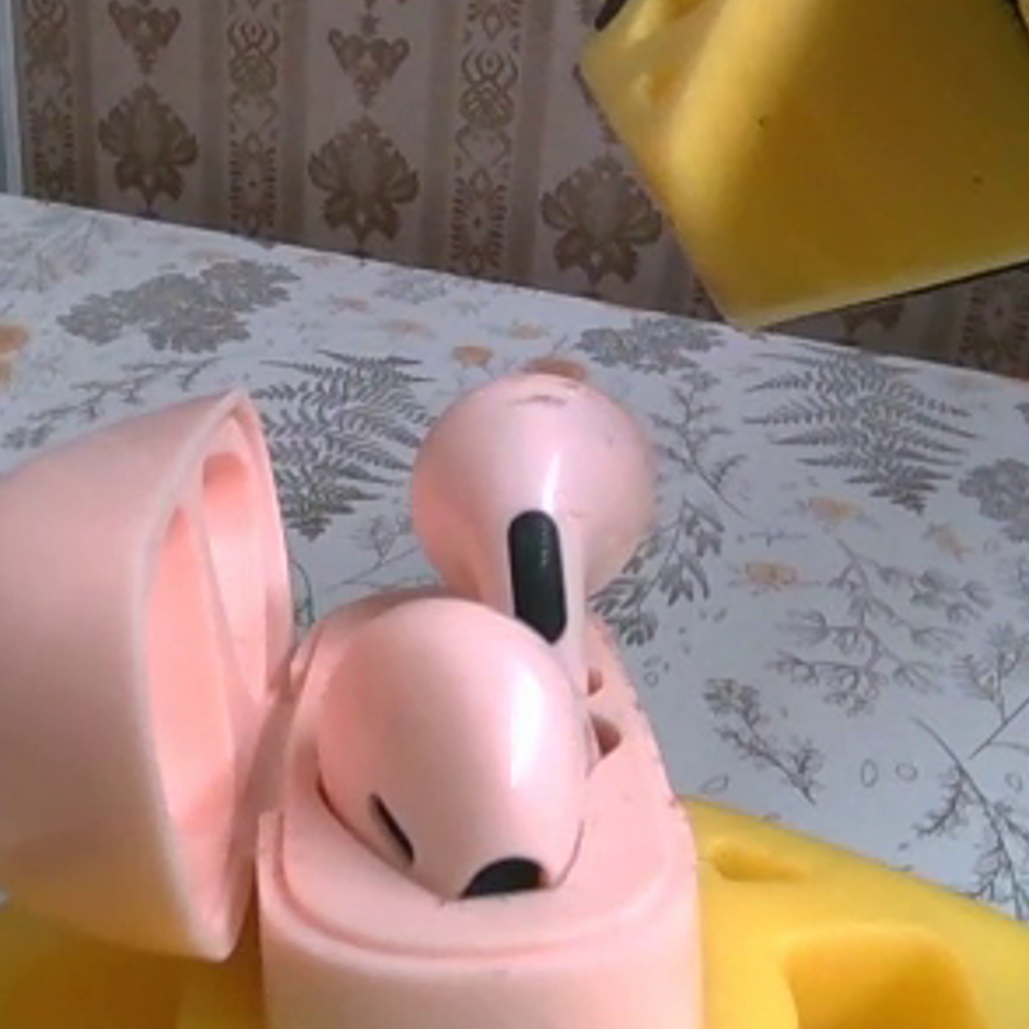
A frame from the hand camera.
(1) What width must the gripper clear to close on the earbud at (453,750)?
Solution: 0.5 inches
